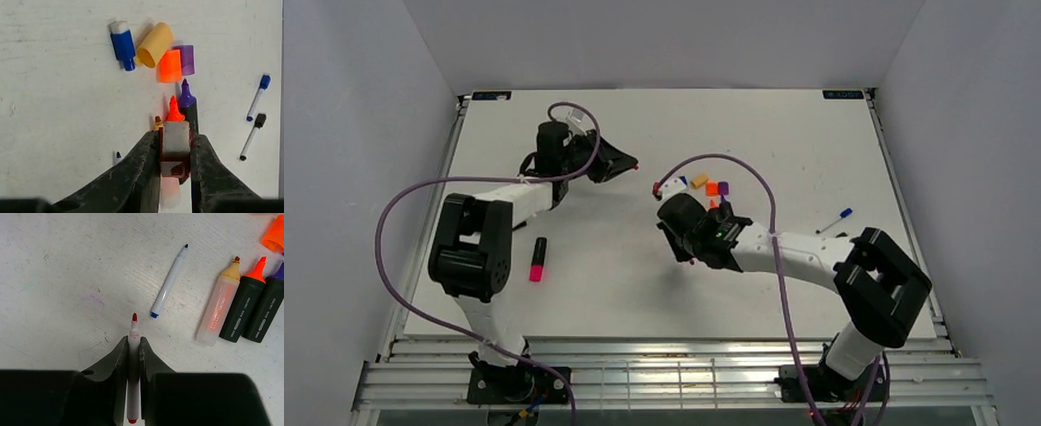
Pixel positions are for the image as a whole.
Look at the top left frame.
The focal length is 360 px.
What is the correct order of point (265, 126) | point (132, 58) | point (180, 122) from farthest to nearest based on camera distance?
point (265, 126), point (132, 58), point (180, 122)

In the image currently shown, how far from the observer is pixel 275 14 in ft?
2.111

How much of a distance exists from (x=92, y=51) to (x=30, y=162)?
92 millimetres

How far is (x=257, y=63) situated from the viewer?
582mm

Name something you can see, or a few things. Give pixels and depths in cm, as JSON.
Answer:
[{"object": "orange cap", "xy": [171, 67], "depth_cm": 34.3}, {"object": "small red cap", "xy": [176, 155], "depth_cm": 12.5}]

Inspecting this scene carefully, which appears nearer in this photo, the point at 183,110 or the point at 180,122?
the point at 180,122

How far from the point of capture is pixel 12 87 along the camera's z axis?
225mm

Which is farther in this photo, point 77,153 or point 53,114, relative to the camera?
point 77,153

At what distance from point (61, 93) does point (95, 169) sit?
0.071 meters

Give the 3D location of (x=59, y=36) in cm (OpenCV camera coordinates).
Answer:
(-5.5, -4.7, 24.8)

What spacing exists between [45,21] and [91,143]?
3.87 inches

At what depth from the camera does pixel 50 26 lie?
24.3 centimetres

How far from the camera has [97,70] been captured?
0.923 ft

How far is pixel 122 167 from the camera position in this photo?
0.106m

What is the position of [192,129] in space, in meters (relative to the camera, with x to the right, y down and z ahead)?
(0.056, 0.025, 0.384)

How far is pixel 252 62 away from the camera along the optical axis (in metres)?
0.565

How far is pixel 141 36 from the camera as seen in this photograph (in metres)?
0.321

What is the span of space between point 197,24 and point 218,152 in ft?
0.598
